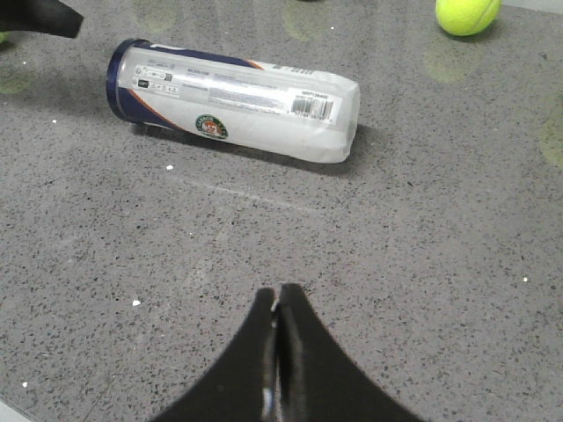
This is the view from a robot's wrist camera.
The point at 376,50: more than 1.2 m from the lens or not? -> No
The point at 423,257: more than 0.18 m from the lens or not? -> Yes
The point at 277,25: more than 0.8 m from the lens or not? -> No
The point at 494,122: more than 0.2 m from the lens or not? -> Yes
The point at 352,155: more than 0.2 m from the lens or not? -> Yes
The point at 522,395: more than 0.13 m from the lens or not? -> Yes
